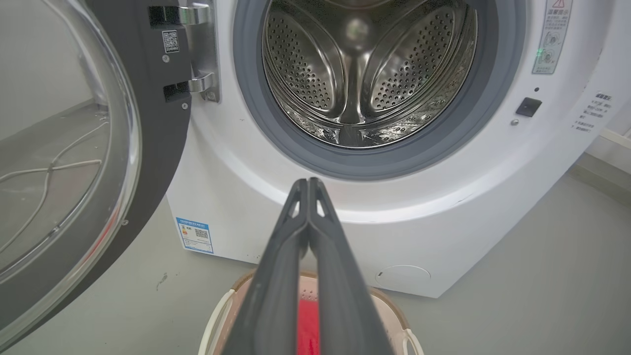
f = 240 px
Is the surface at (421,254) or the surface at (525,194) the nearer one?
the surface at (525,194)
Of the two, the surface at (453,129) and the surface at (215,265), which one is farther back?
the surface at (215,265)
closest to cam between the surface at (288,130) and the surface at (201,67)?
the surface at (201,67)
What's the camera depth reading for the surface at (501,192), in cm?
approximately 35.6 cm
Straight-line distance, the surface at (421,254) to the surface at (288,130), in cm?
approximately 34.2 cm
